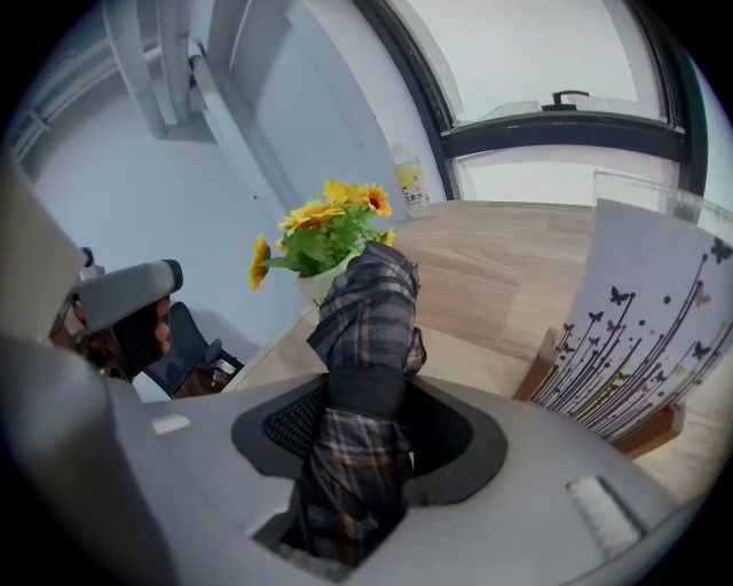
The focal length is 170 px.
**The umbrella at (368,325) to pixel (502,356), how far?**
127mm

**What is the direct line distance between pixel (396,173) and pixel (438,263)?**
286mm

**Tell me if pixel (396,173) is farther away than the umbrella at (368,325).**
yes

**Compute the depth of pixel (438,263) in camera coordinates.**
258mm

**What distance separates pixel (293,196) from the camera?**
961mm

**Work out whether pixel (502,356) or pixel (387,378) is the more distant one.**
pixel (502,356)

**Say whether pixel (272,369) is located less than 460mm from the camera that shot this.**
yes

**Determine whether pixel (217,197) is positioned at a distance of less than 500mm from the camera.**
no

